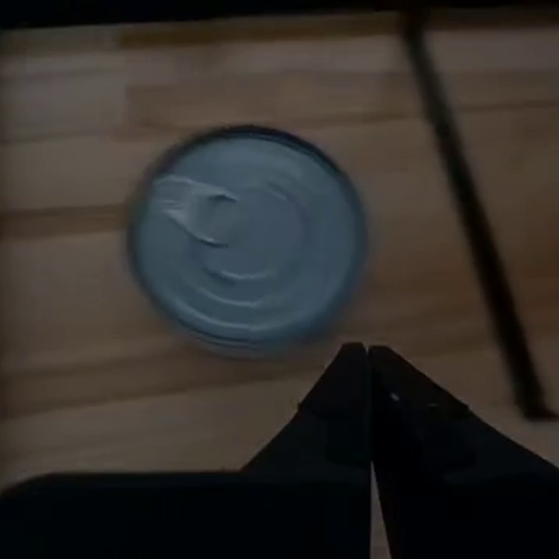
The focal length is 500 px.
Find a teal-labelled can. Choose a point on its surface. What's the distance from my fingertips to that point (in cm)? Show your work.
Where the fingertips would meet: pixel (374, 372), depth ≈ 11.0 cm
Teal-labelled can: pixel (247, 232), depth ≈ 18.3 cm
Forward = object depth - fingertip depth = 18.3 - 11.0 = 7.3 cm
Right of the fingertips ≈ -3.9 cm
Down from the fingertips ≈ -3.8 cm
Distance = √(forward² + right² + down²) = √(7.3² + (-3.9)² + (-3.8)²) = 9.1 cm
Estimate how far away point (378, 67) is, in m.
0.252
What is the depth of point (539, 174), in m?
0.243
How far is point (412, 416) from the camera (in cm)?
7.2
